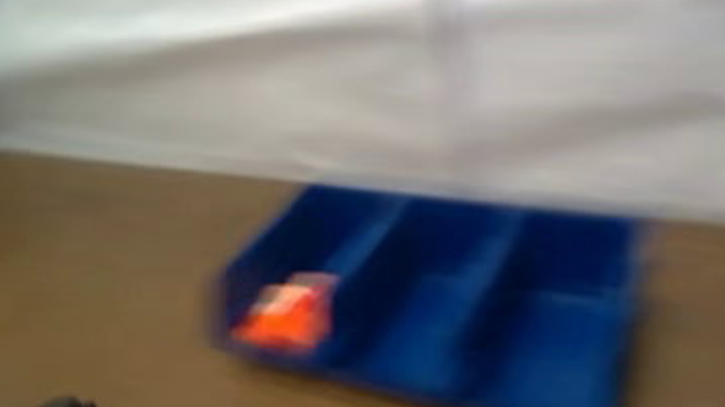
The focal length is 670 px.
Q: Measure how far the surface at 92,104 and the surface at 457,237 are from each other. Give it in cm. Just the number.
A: 60.6
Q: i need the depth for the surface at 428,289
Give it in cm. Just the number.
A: 55.8
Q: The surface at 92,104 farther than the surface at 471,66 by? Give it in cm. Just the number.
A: 33.6
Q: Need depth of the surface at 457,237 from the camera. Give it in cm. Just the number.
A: 54.7
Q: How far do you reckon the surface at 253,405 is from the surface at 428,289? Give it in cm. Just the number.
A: 16.6
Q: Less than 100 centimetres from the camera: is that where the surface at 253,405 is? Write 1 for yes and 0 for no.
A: 1
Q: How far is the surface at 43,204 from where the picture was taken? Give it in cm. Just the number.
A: 88.1
